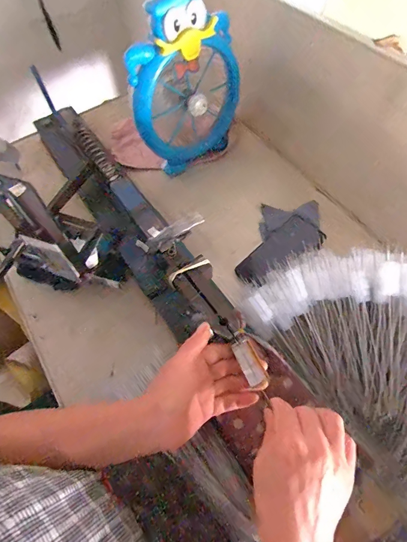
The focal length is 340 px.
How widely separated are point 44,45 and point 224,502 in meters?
1.405

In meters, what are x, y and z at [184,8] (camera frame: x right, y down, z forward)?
(-0.029, -0.408, 0.522)

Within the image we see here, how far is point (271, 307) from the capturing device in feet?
1.583

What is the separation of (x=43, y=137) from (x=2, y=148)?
0.687 feet

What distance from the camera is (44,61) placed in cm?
119.9

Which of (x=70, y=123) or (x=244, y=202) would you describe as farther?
(x=70, y=123)

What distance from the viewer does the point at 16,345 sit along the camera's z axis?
673mm

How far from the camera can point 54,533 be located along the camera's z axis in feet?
0.806

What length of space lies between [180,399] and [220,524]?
17.6 cm

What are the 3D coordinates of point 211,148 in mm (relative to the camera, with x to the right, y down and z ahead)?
(17, -271, 742)

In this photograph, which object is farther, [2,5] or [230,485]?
[2,5]

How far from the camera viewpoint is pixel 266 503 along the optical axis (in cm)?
27.4

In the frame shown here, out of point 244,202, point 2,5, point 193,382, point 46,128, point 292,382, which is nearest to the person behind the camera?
point 193,382

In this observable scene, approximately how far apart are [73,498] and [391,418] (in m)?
0.389

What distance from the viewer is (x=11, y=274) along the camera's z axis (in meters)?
0.635

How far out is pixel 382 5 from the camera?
1637 millimetres

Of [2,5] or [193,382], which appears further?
[2,5]

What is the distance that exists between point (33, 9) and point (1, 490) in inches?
51.30

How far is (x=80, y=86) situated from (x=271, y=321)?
4.321 feet

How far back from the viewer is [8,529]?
8.97 inches

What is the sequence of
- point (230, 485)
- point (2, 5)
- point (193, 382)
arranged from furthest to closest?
point (2, 5) → point (230, 485) → point (193, 382)

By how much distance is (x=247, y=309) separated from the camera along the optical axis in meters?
0.498

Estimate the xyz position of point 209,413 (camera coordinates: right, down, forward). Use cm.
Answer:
(0.7, 15.6, 36.5)
